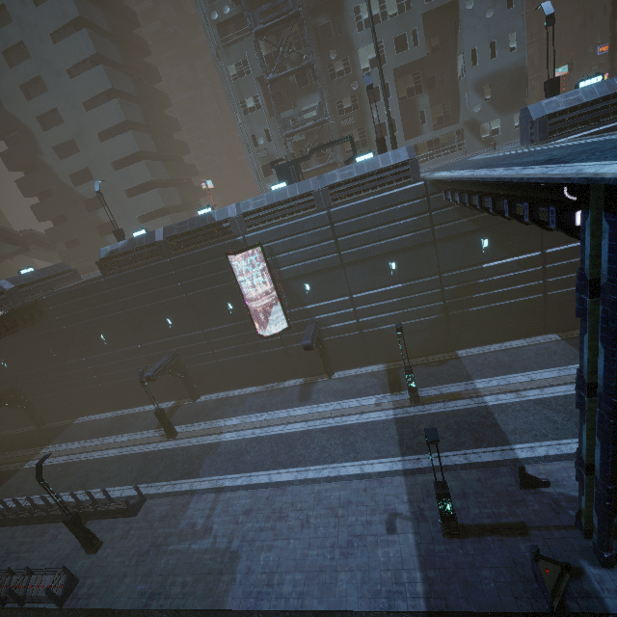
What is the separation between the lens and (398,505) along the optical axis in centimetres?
1342

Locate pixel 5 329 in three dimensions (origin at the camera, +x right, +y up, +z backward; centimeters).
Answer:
(-2254, -154, -2294)

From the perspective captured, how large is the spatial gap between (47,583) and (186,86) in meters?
72.2

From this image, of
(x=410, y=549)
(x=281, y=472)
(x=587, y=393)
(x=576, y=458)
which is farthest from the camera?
(x=281, y=472)

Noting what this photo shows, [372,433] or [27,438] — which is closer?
[372,433]

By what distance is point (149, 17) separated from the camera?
174 ft

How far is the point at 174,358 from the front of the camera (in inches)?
980

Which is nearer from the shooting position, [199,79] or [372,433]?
[372,433]

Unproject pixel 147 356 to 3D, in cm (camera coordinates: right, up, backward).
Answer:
(-1379, -408, -2634)

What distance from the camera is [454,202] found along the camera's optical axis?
16500 mm

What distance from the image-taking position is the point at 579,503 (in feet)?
33.8

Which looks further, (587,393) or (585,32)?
(585,32)

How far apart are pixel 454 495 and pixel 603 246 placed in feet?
37.2

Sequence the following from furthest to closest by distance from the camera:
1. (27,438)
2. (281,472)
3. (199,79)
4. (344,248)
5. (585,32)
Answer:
(199,79)
(585,32)
(27,438)
(344,248)
(281,472)

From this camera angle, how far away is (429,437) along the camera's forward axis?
9.33 metres

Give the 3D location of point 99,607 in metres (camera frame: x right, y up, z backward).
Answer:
(-8.94, -12.82, -13.21)

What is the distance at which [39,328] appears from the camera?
2652cm

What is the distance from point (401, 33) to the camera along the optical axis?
87.8 feet

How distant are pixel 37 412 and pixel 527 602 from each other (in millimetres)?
39711

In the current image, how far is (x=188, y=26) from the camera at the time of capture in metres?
55.2

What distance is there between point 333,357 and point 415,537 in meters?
13.2

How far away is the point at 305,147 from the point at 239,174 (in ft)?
130

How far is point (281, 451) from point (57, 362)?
23662 mm
